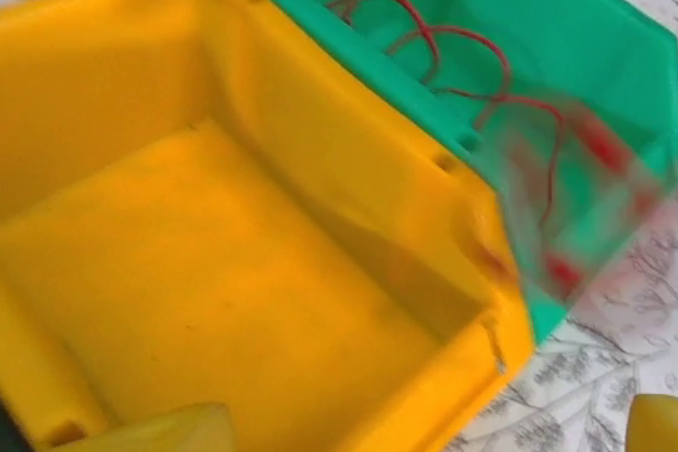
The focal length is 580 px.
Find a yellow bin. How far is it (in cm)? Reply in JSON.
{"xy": [185, 216], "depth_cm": 22.6}
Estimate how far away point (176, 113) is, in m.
0.236
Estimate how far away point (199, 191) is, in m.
0.233
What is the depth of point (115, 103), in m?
0.208
